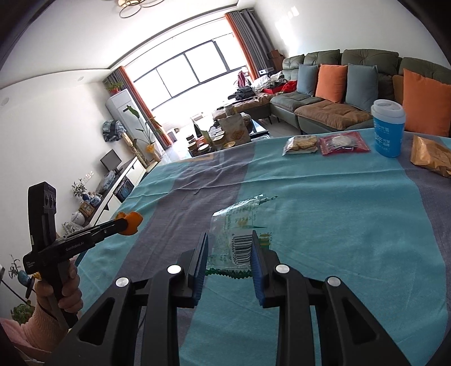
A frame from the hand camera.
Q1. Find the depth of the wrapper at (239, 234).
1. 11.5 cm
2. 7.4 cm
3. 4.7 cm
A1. 1

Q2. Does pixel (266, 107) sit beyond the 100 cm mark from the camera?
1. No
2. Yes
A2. 2

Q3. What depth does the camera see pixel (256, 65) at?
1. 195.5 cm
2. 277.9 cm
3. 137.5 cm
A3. 2

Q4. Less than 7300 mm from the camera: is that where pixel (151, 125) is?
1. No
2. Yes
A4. 2

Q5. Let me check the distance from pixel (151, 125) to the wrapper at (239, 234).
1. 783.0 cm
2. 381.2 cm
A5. 2

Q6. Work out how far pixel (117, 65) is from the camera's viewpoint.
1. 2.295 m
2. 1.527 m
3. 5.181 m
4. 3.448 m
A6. 1

